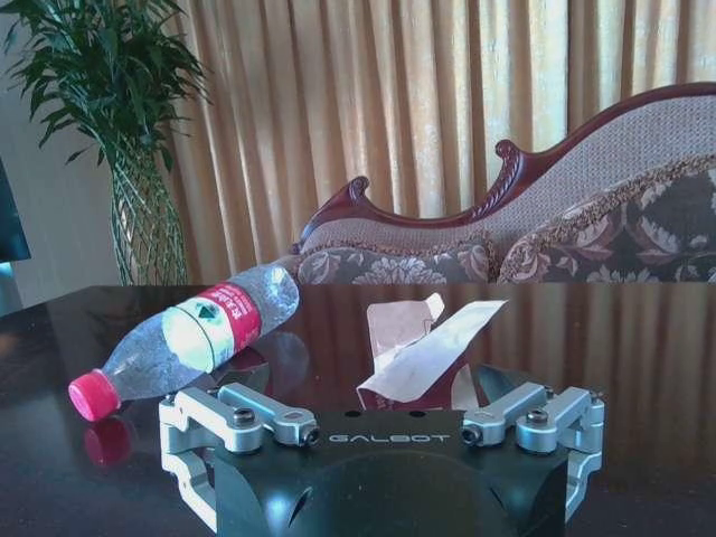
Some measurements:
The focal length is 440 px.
Tell me if the bottle at (186, 340) is wider than 100 millimeters. Return a boolean. Answer: False
The length of the bottle at (186, 340) is what, in mm? No need to be exact. Just the number. Answer: 206
Find the distance between the dark glossy tabletop at (627, 336) and the camera. I need it in mm. No need to be exact. Just the number. Answer: 345
